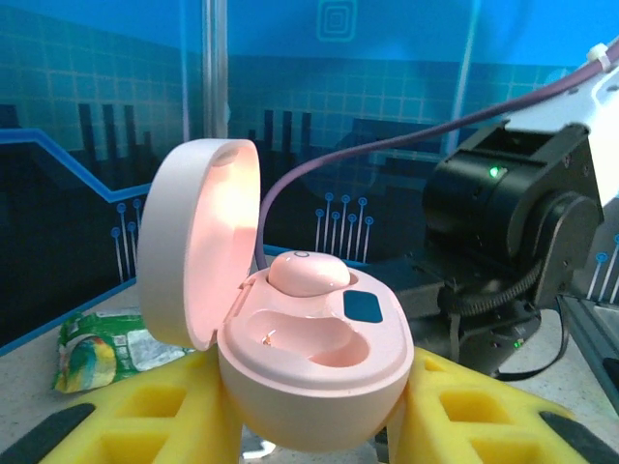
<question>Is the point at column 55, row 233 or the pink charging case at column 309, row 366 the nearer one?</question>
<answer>pink charging case at column 309, row 366</answer>
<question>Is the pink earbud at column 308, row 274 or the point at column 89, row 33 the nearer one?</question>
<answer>pink earbud at column 308, row 274</answer>
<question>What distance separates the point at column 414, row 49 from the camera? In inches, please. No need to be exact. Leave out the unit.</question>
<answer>27</answer>
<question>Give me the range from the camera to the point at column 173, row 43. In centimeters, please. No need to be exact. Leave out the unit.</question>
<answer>70</answer>
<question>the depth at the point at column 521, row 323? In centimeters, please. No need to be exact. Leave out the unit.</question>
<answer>21</answer>
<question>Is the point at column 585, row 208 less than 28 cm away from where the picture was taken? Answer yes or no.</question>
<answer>yes</answer>
